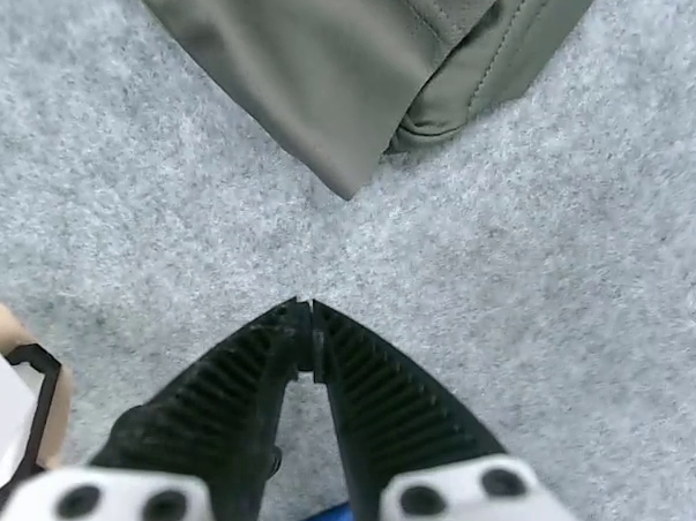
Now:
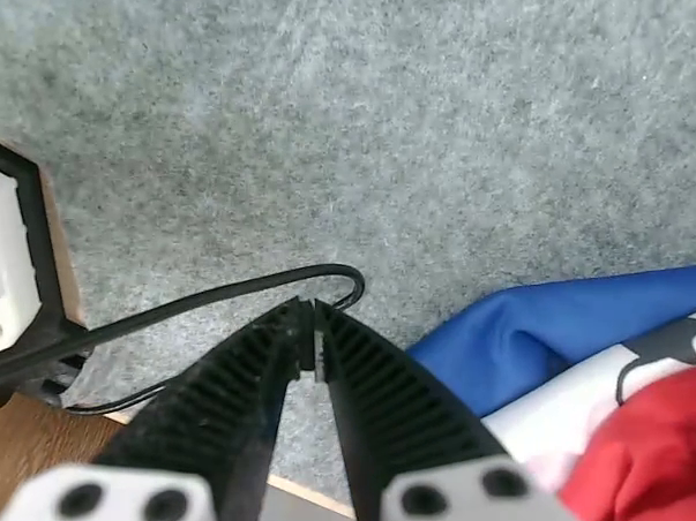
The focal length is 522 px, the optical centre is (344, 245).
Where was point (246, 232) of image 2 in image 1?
hidden
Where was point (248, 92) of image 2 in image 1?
hidden
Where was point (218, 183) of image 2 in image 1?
hidden
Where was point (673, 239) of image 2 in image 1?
hidden
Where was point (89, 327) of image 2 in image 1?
hidden
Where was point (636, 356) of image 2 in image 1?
out of view
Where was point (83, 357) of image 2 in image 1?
hidden
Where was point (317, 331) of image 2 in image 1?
on the gripper
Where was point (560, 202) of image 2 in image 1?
hidden
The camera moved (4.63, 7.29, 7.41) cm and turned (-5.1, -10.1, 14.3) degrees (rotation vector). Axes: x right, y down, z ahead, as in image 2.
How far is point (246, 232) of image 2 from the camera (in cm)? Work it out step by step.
Same point in image 1: hidden, so can't triangulate
Depth ≈ 17.3 cm
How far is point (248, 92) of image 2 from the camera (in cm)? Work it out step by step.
Same point in image 1: hidden, so can't triangulate
Depth ≈ 15.3 cm
